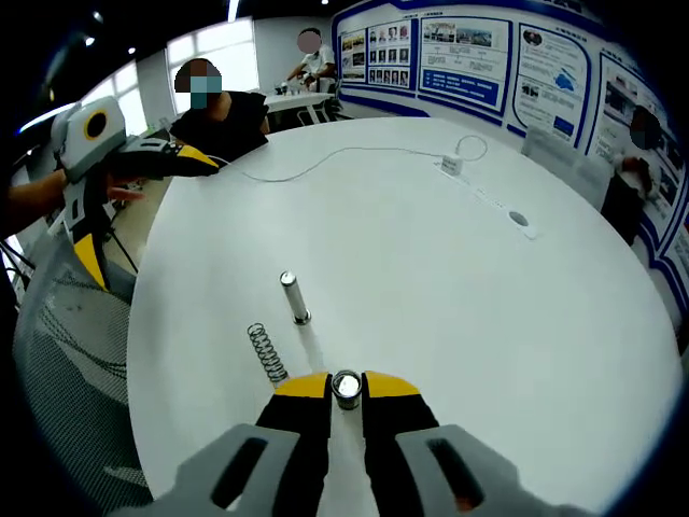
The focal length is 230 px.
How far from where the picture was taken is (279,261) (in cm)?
24.4

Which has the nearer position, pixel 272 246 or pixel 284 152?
pixel 272 246

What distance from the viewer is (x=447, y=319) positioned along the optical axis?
0.630 ft

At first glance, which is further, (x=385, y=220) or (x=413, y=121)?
(x=413, y=121)

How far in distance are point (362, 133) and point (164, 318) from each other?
65.2cm

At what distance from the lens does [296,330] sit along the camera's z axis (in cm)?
18.9

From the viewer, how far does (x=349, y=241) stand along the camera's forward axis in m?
0.263

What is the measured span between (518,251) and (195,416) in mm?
413

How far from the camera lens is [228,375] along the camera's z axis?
15.7 cm

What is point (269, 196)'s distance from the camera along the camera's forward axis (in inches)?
13.49

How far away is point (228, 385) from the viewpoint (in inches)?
5.93

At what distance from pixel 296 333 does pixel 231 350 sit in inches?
2.45

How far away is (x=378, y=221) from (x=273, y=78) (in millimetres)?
4574

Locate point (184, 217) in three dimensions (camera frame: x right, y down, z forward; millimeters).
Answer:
(-293, -88, 323)

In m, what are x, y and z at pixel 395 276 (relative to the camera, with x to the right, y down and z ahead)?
(0.048, 0.010, 0.227)

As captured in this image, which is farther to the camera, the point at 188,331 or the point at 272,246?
the point at 272,246

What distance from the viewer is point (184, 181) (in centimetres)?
44.1

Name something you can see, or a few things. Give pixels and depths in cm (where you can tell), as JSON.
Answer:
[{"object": "plugged-in charger", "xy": [452, 164], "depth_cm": 37.3}, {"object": "bare metal pin", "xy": [293, 298], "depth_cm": 16.5}, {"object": "loose spring", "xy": [266, 349], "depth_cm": 16.8}, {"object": "mesh chair", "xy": [65, 357]}]
